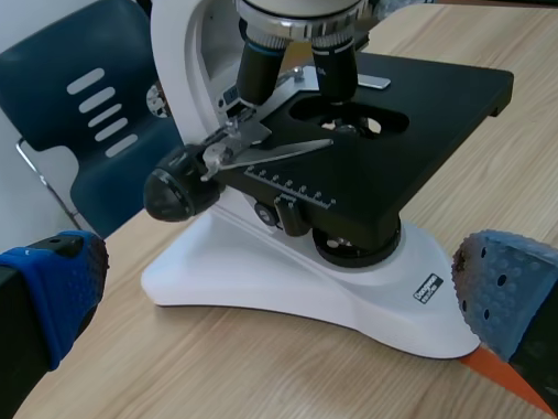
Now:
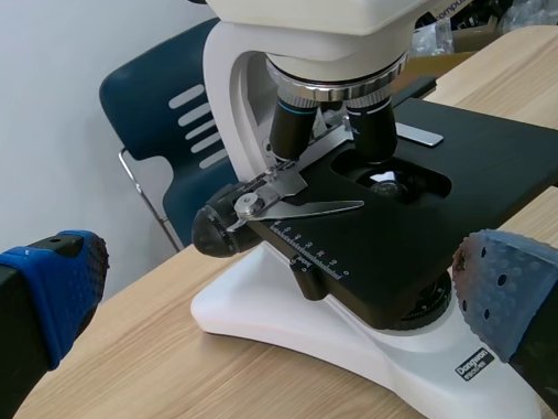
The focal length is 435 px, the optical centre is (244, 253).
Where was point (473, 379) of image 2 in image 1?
[429, 302]
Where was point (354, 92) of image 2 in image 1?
[327, 28]
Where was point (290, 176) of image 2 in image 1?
[251, 127]
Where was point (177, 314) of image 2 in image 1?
[123, 294]
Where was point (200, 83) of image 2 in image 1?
[102, 64]
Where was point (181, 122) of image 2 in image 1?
[82, 109]
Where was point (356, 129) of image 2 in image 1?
[322, 69]
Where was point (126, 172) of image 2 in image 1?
[26, 164]
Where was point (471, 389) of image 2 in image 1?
[427, 311]
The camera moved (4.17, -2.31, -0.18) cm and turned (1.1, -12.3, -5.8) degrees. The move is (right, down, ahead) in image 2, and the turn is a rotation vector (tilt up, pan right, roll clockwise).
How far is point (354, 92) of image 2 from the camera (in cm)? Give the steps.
In image 1: (327, 28)
Lens distortion: small
With the camera's turn undone = (327, 28) rotated by (-1.1, 12.3, 5.8) degrees = (452, 37)
Disparity in x = 452 - 354 = 98 px
Pixels from centre = 452 - 244 = 208 px
Depth = (focal length * move right - pixels from centre * move ahead) / disparity = (435 * 4.17 - 208 * (-0.18)) / 98 = (1813.95 - (-37.44)) / 98 = 1851.39 / 98 = 18.9 cm
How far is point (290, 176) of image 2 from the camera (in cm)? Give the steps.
In image 1: (251, 127)
Lens distortion: small
With the camera's turn undone = (251, 127) rotated by (-1.1, 12.3, 5.8) degrees = (359, 139)
Disparity in x = 359 - 290 = 69 px
Pixels from centre = 359 - 244 = 115 px
Depth = (focal length * move right - pixels from centre * move ahead) / disparity = (435 * 4.17 - 115 * (-0.18)) / 69 = (1813.95 - (-20.7)) / 69 = 1834.65 / 69 = 26.6 cm
